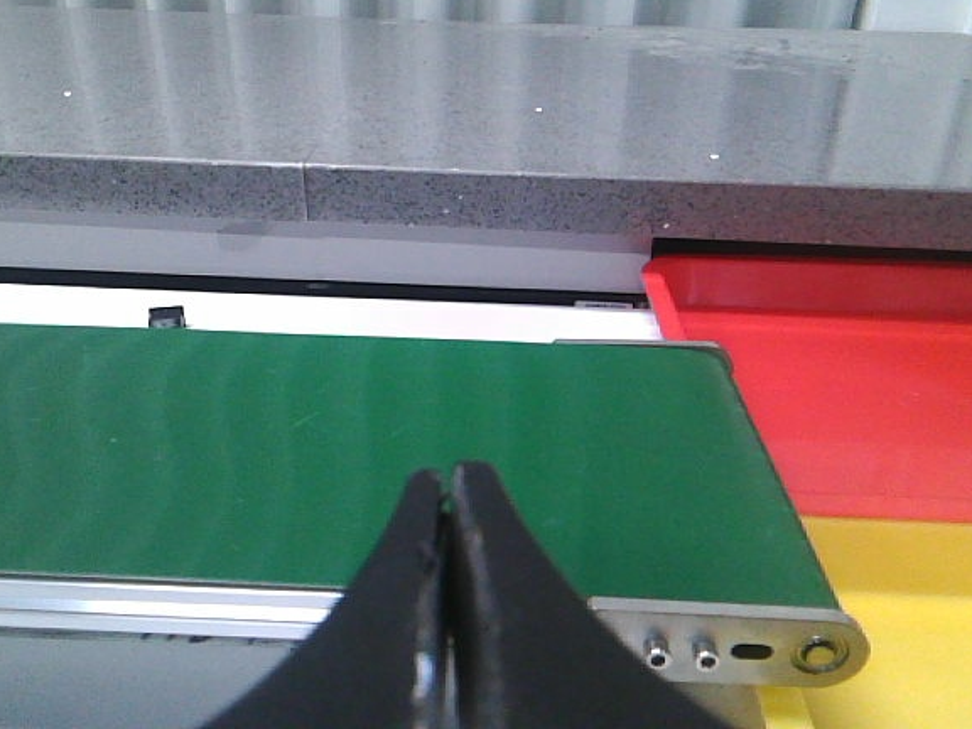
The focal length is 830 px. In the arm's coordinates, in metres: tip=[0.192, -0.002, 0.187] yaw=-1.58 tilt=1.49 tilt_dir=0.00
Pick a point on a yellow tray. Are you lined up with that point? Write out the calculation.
Yellow tray: at (910, 577)
Spot straight below the gripper: below the picture
Error right in the picture ≈ 0.174 m
Error up in the picture ≈ 0.166 m
Picture right, in the arm's axes = (cos(yaw), sin(yaw)) = (cos(-1.58), sin(-1.58)) = (-0.009, -1.000)
Picture up, in the arm's axes = (-sin(yaw), cos(yaw)) = (1.000, -0.009)
Move = error right × picture right + error up × picture up = 0.174 × (-0.009, -1.000) + 0.166 × (1.000, -0.009) = (0.164, -0.175) m
Goal = tip + move = (0.192, -0.002) + (0.164, -0.175) = (0.356, -0.177) m
Length of the move = √(0.164² + (-0.175)²) = 0.240 m
Lined up (within 0.02 m)? 0.240 ≥ 0.02, so no
